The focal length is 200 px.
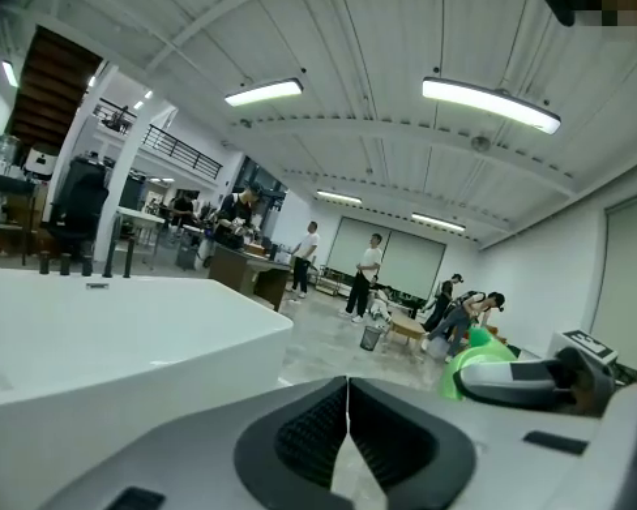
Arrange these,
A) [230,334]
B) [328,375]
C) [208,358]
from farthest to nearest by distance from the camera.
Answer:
[328,375], [230,334], [208,358]

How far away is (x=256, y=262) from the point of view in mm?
1909

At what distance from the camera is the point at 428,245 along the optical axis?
455.4cm

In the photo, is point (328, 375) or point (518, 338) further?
point (518, 338)

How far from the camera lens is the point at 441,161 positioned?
256.3 centimetres

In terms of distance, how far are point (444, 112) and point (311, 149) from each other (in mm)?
2568

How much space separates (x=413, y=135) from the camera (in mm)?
2128

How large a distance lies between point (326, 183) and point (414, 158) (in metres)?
2.38

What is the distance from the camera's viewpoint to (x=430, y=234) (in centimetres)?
460.4

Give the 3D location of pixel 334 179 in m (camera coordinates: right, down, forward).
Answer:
(0.368, -1.853, 4.723)

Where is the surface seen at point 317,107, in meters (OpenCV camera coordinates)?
(-0.060, -2.095, 2.528)

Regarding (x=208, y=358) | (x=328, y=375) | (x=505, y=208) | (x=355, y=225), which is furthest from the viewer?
(x=355, y=225)

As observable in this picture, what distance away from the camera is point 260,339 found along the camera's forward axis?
74.4 centimetres

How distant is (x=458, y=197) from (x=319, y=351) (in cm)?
372.9

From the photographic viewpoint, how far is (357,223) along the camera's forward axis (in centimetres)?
518.9

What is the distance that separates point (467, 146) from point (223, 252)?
9.629 feet

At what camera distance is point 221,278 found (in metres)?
1.85

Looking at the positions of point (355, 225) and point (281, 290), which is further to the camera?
point (355, 225)

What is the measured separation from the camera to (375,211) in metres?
5.14

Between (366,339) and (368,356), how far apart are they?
0.919 ft

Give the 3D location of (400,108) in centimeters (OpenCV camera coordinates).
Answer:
(91.1, -179.4, 200.7)

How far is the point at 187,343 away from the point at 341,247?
4929 mm
